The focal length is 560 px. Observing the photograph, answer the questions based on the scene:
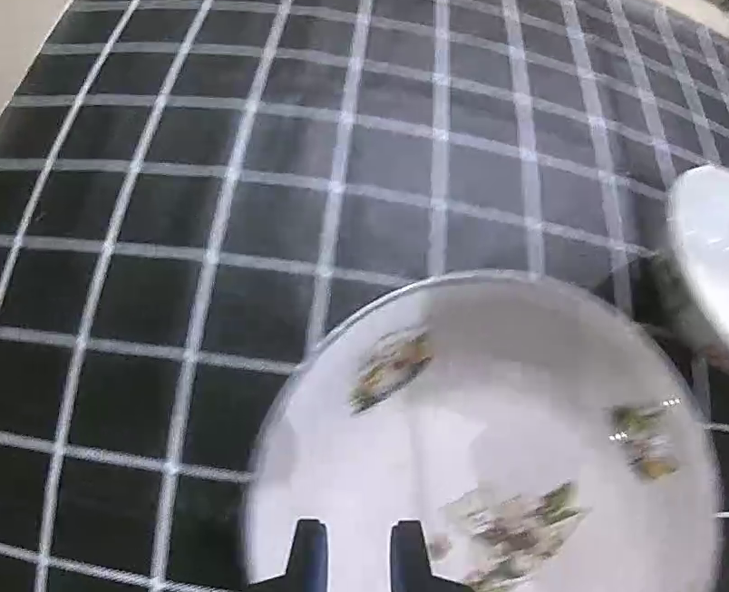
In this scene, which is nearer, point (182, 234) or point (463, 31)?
point (182, 234)

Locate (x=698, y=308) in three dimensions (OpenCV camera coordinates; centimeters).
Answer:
(15.0, 0.0, 21.8)

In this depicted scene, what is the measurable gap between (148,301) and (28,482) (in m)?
0.096

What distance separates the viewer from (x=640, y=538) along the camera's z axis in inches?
8.16

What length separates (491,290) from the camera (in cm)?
21.1

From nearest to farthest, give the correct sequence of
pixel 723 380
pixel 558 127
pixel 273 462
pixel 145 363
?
pixel 273 462
pixel 145 363
pixel 723 380
pixel 558 127

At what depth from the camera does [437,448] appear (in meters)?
0.216

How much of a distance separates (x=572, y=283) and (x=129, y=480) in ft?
0.749

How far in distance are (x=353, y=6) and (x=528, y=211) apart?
0.608 ft

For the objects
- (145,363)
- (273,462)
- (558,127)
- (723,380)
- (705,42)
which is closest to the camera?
(273,462)

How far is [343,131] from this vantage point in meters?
0.289

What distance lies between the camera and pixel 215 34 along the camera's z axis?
1.024ft

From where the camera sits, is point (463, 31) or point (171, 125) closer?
point (171, 125)

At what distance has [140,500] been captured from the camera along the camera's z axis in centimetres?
19.8

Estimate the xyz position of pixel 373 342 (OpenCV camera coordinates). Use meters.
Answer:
(0.003, 0.016, 0.197)

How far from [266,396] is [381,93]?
18.5 cm

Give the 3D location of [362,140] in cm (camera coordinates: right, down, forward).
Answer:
(-0.1, -8.3, 28.8)

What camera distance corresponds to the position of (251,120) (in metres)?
0.284

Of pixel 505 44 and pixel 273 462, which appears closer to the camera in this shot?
pixel 273 462

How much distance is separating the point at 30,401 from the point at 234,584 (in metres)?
0.119

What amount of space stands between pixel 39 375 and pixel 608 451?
0.255 metres

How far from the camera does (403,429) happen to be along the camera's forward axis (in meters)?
0.213

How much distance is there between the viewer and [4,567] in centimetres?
17.5
